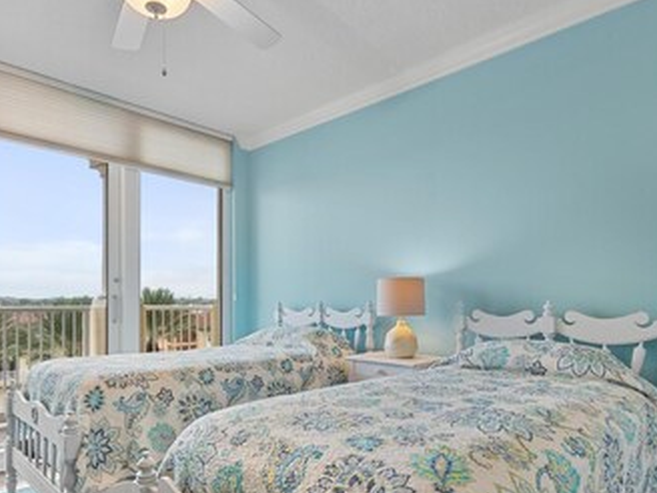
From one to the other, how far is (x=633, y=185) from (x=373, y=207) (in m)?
1.65

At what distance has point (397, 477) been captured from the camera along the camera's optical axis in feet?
3.29

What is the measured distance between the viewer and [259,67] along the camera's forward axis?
3428mm

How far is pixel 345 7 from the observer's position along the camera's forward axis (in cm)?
279

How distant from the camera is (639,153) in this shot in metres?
2.54

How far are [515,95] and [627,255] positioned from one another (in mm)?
1103

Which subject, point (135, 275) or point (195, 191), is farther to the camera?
point (195, 191)

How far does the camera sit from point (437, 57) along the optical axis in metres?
3.35

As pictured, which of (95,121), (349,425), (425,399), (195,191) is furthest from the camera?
(195,191)

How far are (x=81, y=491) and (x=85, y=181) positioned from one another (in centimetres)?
256

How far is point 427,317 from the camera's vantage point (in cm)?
332

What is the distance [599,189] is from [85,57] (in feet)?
10.1

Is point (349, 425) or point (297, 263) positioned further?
point (297, 263)

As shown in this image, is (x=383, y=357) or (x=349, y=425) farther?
(x=383, y=357)

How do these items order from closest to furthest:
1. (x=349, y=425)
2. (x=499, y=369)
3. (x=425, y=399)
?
(x=349, y=425) → (x=425, y=399) → (x=499, y=369)

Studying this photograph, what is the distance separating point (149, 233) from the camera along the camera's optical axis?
404 centimetres

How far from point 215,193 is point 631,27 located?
11.0ft

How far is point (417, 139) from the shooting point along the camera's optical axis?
3.49 metres

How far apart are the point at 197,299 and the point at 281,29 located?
2503 mm

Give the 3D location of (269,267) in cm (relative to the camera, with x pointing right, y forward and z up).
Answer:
(-55, 453, -21)

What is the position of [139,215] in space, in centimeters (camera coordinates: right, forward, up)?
(-152, 395, 23)

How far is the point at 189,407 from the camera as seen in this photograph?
7.75ft

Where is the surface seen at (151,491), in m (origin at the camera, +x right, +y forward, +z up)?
(-0.53, 1.40, -0.74)
